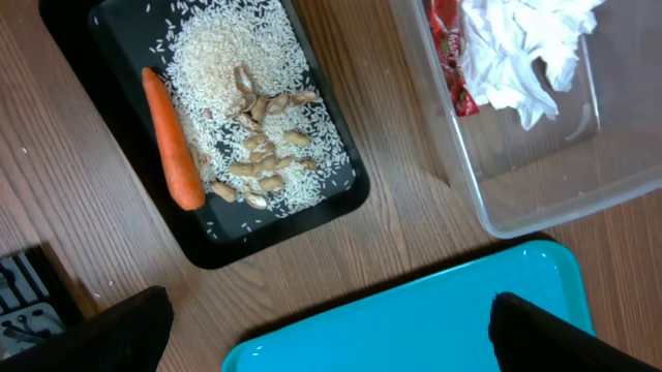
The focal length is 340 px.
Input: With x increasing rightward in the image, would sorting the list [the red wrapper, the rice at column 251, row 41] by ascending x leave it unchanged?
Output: No
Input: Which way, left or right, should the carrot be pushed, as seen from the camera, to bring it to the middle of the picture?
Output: Right
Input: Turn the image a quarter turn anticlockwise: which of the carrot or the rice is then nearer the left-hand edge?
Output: The rice
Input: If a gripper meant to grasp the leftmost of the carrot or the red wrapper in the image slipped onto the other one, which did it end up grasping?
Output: The red wrapper
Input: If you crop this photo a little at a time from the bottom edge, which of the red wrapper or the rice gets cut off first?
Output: The red wrapper
